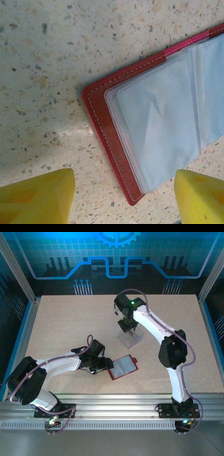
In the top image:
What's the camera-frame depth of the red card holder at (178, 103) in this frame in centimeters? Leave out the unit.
12.4
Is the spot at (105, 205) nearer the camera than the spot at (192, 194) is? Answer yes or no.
no
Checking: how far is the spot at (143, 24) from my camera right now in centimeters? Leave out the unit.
10.3
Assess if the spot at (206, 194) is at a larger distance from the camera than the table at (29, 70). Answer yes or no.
no
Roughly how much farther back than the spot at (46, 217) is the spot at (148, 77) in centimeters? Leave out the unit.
4.3
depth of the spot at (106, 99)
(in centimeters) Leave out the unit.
10.3
